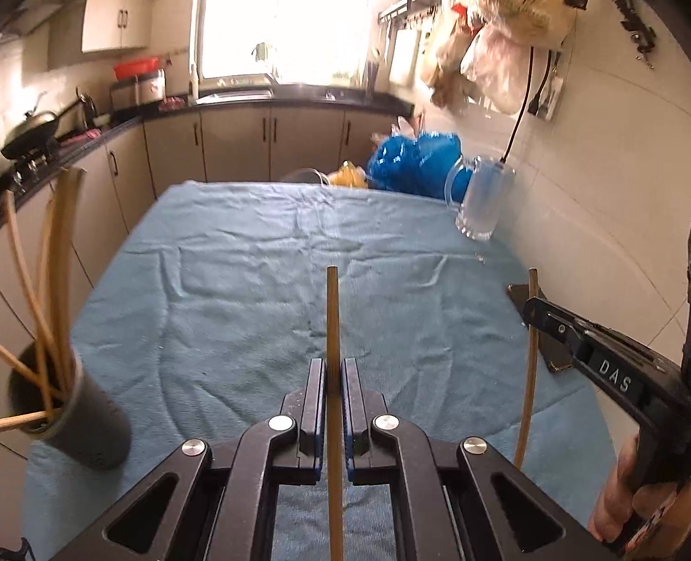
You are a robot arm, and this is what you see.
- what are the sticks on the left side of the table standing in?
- they're standing in a dark grey round cup.
- Report the depth value at the blue cloth at 253,280.
- About 33.6 centimeters from the camera.
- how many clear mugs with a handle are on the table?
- there's just one clear mug.
- I'd like to know how much farther the point at 337,117 is than the point at 451,96 from where the camera is.
- Around 40.4 centimeters, I think.
- Now determine: the point at 484,317 or the point at 200,154, which is farther from the camera?
- That would be the point at 200,154.
- Work out whether the point at 226,66 or the point at 492,418 is the more distant one.
- The point at 226,66, I'd say.
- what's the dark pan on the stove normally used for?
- cooking or frying food
